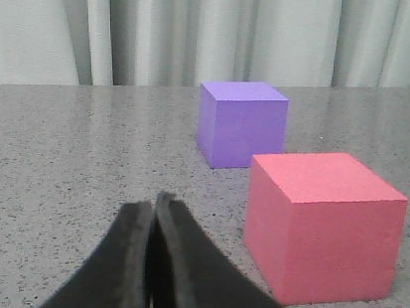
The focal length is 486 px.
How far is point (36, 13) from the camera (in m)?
0.62
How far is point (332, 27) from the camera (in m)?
0.66
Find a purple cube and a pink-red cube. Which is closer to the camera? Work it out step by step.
Purple cube: pixel (240, 123), depth ~ 39.6 cm
Pink-red cube: pixel (325, 224), depth ~ 23.7 cm
Comparison: 23.7 < 39.6
Closer to the camera: pink-red cube
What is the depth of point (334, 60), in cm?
68.1
